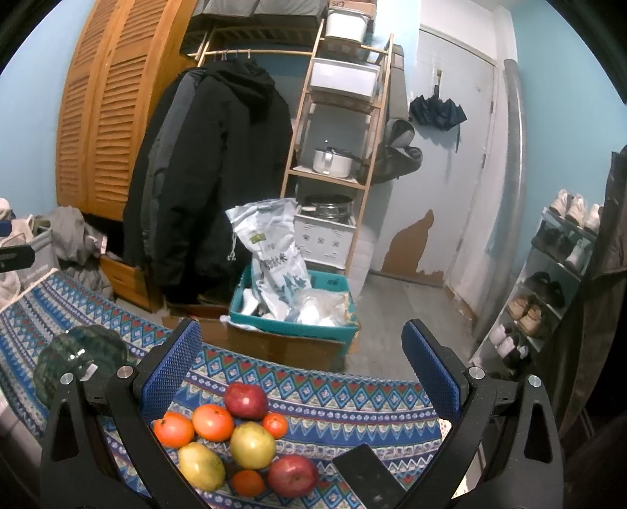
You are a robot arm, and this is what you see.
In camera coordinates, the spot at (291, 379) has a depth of 41.1 centimetres.
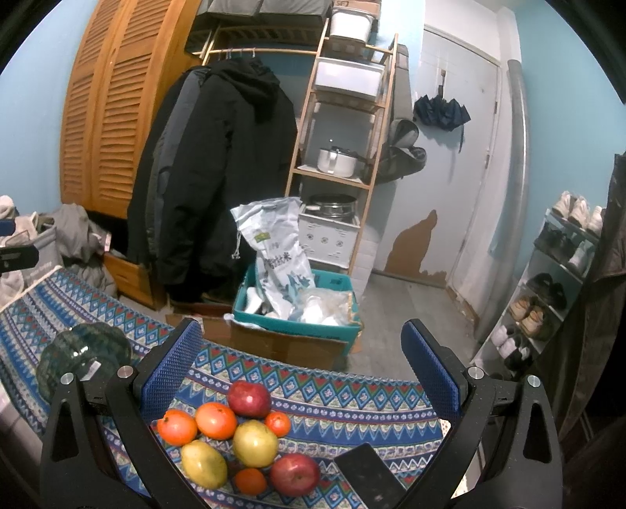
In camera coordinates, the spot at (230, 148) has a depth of 64.4 centimetres.
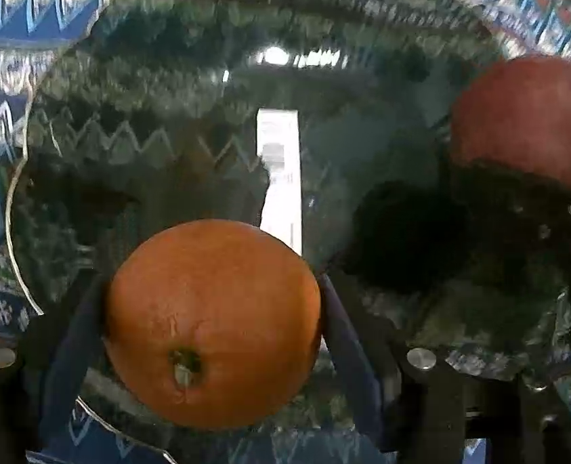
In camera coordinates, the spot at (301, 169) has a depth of 20.1 centimetres.
